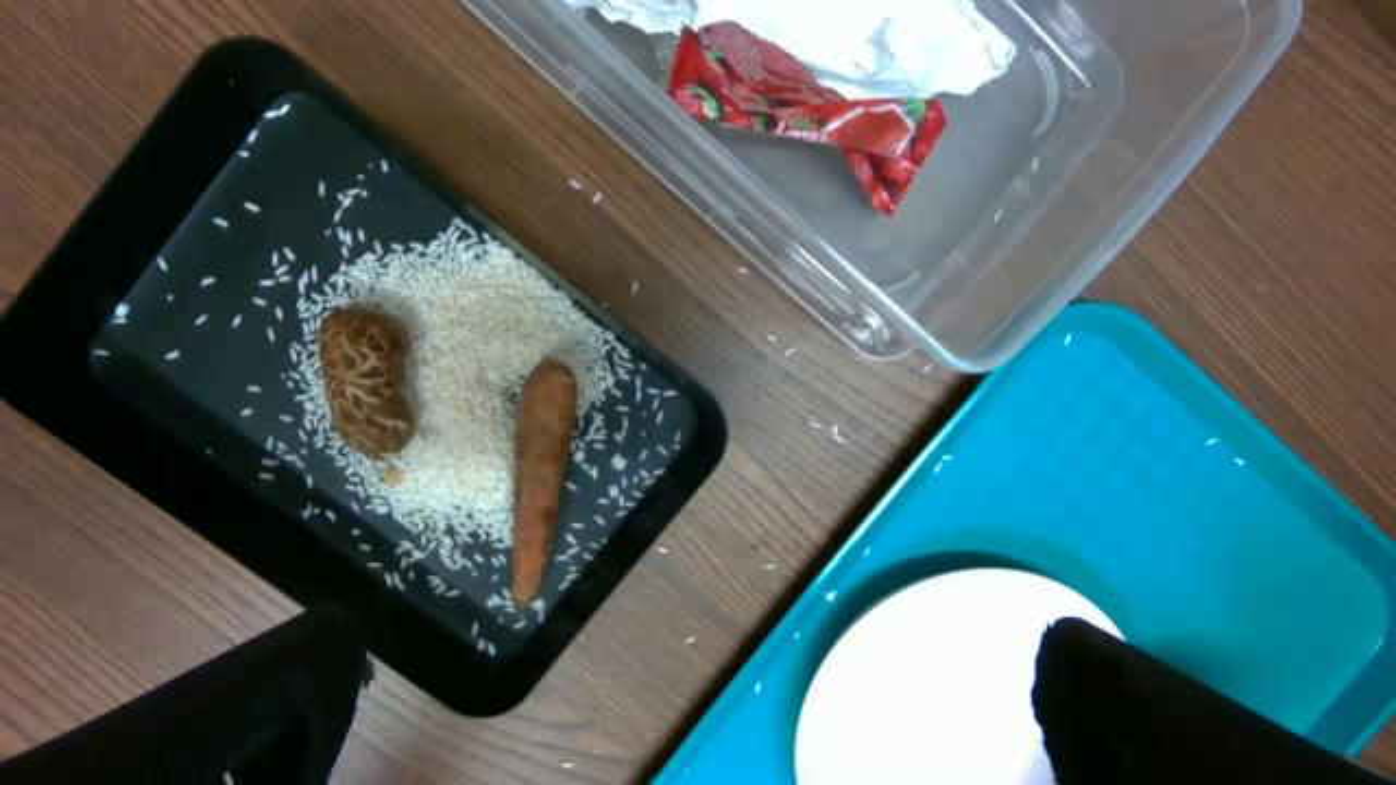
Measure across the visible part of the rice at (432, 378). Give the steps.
Actual span ≈ 13.7 cm
Edge pixels: (357, 492), (514, 256)
Apparent span = √((514 − 357)² + (492 − 256)²) = 283 px
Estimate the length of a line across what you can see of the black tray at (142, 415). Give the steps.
Actual span ≈ 27.5 cm
Edge pixels: (101, 191), (613, 584)
Apparent span = √((613 − 101)² + (584 − 191)²) = 645 px
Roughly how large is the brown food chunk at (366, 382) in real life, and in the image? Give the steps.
Actual span ≈ 6.7 cm
Edge pixels: (363, 307), (370, 455)
Apparent span = √((370 − 363)² + (455 − 307)²) = 148 px
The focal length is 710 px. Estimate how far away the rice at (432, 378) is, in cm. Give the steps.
Depth = focal length × actual span ÷ apparent span = 710 × 13.7 ÷ 283 = 34.4 cm
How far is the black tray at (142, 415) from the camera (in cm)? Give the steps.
Depth = focal length × actual span ÷ apparent span = 710 × 27.5 ÷ 645 = 30.3 cm
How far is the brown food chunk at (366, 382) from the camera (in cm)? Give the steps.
Depth = focal length × actual span ÷ apparent span = 710 × 6.7 ÷ 148 = 32.1 cm
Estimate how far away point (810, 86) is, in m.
0.29
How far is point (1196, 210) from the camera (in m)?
0.36
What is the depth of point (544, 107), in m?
0.33
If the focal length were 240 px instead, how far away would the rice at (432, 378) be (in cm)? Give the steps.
Depth = focal length × actual span ÷ apparent span = 240 × 13.7 ÷ 283 = 11.6 cm
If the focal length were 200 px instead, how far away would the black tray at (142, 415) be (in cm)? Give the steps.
Depth = focal length × actual span ÷ apparent span = 200 × 27.5 ÷ 645 = 8.5 cm
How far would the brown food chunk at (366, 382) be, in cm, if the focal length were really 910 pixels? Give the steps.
Depth = focal length × actual span ÷ apparent span = 910 × 6.7 ÷ 148 = 41.2 cm
